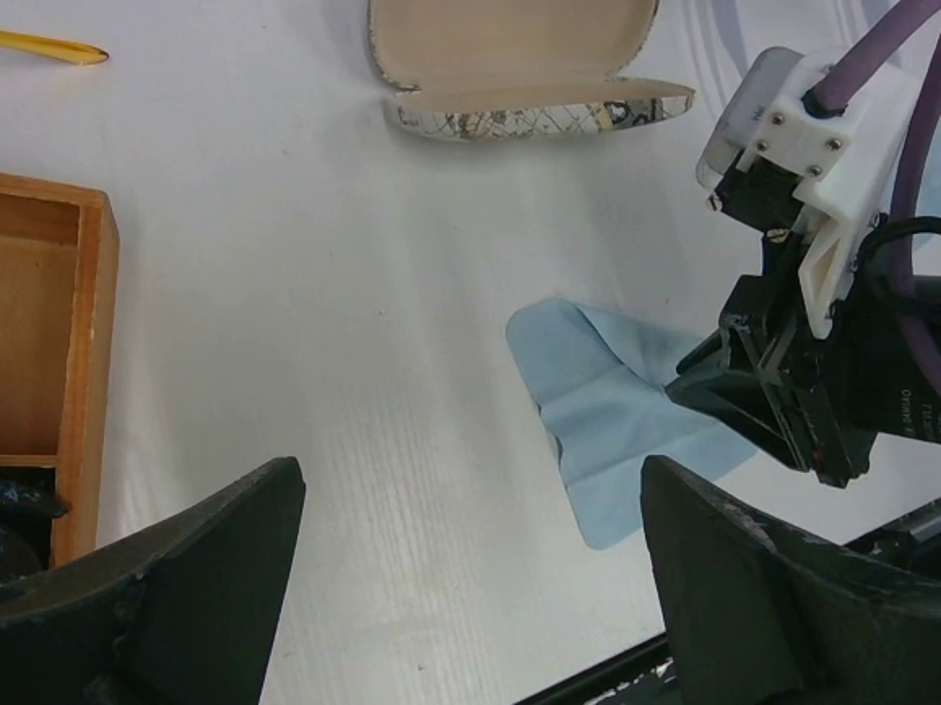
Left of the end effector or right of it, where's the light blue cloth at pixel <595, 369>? Right, that's it.
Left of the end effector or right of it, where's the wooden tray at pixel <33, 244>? Left, that's it.
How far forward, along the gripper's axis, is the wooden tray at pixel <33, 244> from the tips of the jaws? That'd be 4.3 in.
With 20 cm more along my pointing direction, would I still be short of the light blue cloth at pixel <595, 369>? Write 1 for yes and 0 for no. 0
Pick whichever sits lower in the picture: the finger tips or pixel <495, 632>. In the picture, pixel <495, 632> appears lower than the finger tips.
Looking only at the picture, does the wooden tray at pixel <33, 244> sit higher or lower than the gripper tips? In the picture, the wooden tray at pixel <33, 244> appears higher than the gripper tips.
